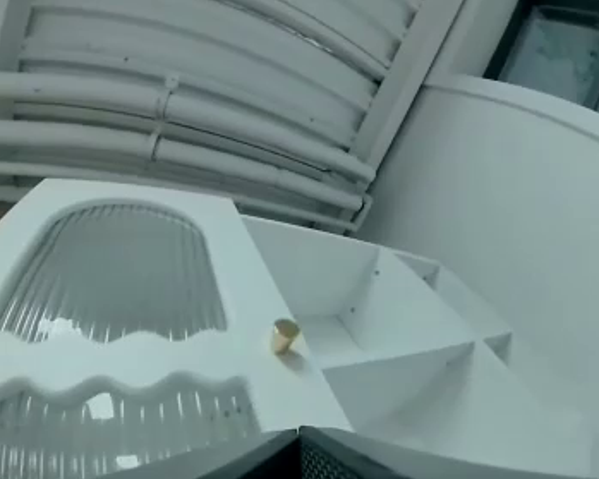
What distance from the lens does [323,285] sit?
0.627 metres

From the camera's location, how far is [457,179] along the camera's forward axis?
1.089m

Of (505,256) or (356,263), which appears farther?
(505,256)

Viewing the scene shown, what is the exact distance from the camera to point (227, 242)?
310 millimetres

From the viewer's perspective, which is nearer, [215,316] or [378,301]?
[215,316]

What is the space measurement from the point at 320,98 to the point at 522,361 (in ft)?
4.885

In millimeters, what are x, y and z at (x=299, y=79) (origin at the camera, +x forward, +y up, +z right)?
(1322, 846, -2)

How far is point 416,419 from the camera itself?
1.448 ft

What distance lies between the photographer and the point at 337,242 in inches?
22.92

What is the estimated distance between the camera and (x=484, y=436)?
1.065 feet

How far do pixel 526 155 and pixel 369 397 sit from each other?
3.668 ft

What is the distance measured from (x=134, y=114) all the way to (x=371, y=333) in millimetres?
1039

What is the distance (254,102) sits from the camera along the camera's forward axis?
1288mm

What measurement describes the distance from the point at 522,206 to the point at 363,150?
0.910 metres

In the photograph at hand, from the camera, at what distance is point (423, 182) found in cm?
124.2

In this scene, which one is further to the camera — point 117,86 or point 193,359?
point 117,86

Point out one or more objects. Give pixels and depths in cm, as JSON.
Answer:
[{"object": "door", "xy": [98, 378], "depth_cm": 11.5}]

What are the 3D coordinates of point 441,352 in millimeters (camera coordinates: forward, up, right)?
(341, -166, 222)
